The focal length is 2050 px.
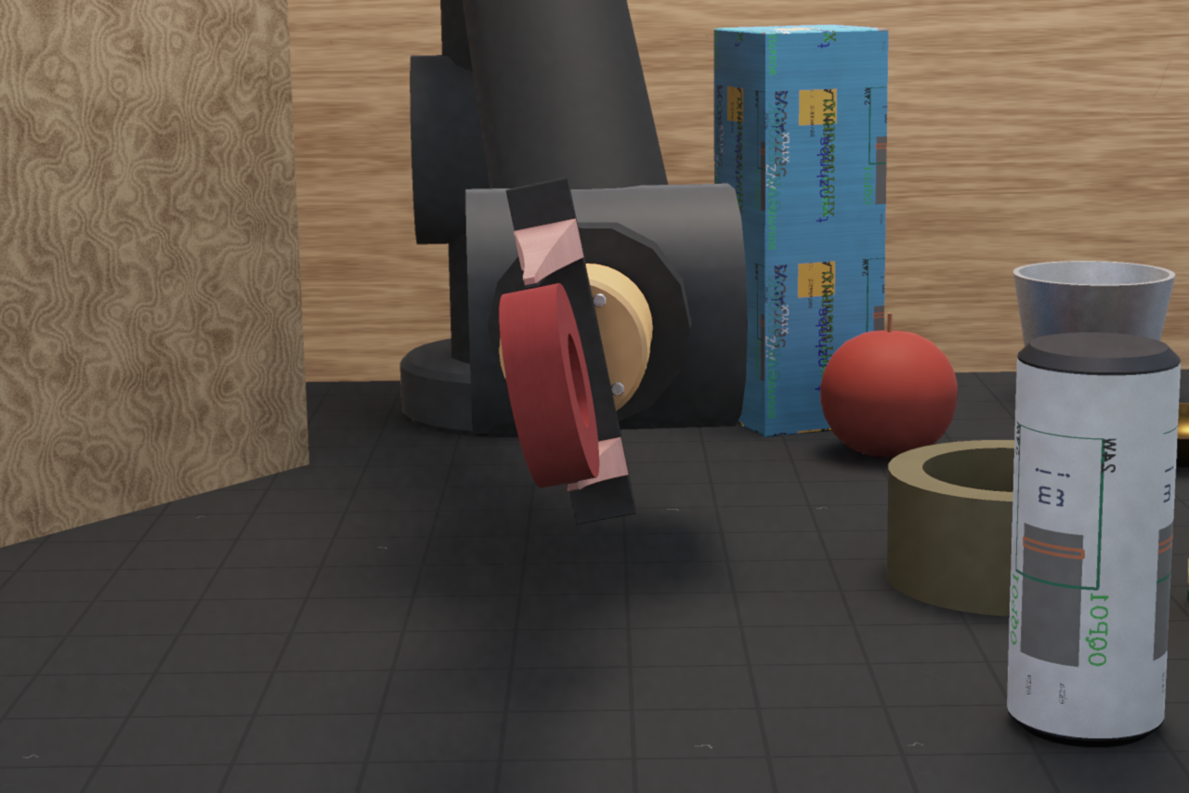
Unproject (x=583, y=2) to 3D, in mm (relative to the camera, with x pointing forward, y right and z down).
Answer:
(985, -5, -189)

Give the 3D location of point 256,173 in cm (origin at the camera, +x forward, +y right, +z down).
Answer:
(103.8, -17.1, -11.3)

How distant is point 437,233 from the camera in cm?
115.4

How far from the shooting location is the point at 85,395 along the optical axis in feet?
3.194

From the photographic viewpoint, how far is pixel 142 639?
32.15 inches

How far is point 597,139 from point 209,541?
0.847 feet

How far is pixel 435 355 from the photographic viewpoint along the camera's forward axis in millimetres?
1199

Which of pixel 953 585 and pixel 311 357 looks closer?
pixel 953 585

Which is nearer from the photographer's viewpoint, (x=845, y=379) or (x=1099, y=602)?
(x=1099, y=602)

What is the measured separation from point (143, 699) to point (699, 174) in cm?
88.6

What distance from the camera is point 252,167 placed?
1.036 metres

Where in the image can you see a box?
[803, 202]

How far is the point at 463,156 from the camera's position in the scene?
1.122 meters

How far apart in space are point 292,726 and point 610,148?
12.70 inches

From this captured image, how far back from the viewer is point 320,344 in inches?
62.36

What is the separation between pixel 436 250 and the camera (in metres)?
1.568

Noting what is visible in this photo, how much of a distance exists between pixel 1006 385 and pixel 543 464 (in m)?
0.652
